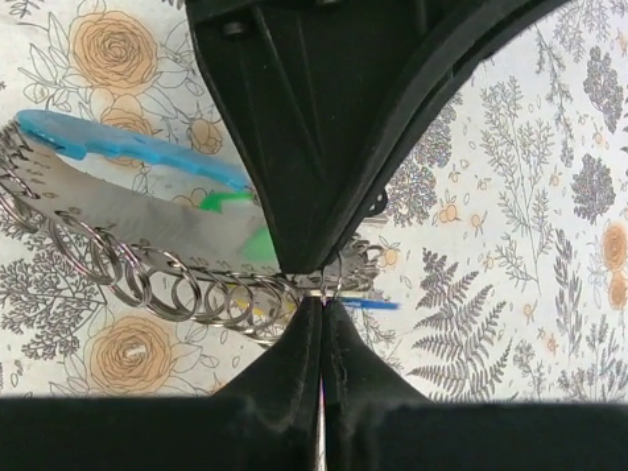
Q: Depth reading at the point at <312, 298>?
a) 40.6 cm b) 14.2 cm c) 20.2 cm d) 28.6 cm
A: b
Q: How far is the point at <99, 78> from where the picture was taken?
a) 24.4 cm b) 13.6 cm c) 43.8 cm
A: a
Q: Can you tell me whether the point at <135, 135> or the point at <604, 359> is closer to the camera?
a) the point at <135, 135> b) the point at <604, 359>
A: a
